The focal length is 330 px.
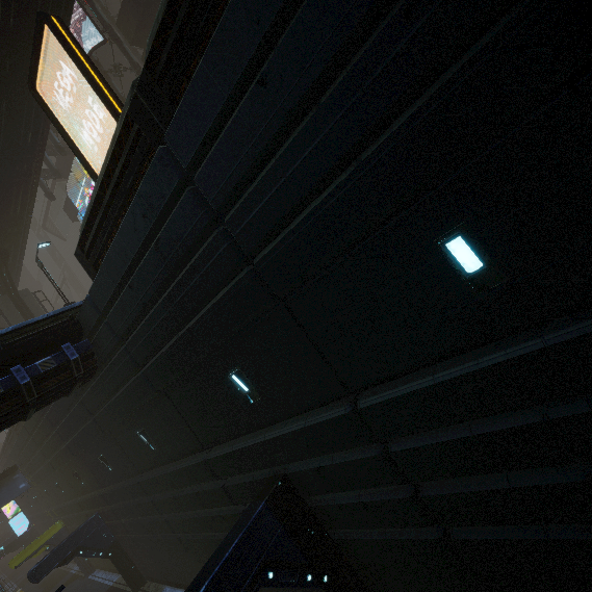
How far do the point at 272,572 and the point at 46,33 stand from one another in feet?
48.6

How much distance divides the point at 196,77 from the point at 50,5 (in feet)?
45.5

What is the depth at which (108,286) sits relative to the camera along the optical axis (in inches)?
356

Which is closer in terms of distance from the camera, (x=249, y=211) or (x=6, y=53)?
(x=249, y=211)

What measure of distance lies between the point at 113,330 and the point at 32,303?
21663mm

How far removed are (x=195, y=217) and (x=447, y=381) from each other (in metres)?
5.18

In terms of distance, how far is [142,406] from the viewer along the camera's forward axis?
443 inches

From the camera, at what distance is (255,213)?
5.57 metres

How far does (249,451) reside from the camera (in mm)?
8345

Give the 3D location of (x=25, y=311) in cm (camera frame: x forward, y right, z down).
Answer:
(2470, -2014, 114)

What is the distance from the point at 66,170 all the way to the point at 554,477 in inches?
1450

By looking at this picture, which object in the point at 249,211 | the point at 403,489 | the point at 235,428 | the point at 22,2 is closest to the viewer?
the point at 249,211

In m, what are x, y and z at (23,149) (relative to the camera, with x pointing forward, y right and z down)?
(17.75, -14.58, -7.85)

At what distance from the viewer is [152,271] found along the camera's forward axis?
25.3 ft

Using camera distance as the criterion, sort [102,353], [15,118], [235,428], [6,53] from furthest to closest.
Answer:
[15,118]
[6,53]
[102,353]
[235,428]

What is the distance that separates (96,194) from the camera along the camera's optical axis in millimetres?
8497

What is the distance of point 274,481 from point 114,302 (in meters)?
6.51

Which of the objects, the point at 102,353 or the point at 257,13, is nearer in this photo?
the point at 257,13

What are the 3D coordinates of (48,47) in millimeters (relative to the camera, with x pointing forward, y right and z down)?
(9573, -7140, -7166)

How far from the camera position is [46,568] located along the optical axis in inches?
665

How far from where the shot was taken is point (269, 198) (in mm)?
5305

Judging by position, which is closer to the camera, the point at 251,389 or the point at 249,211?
the point at 249,211

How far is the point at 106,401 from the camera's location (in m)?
12.4
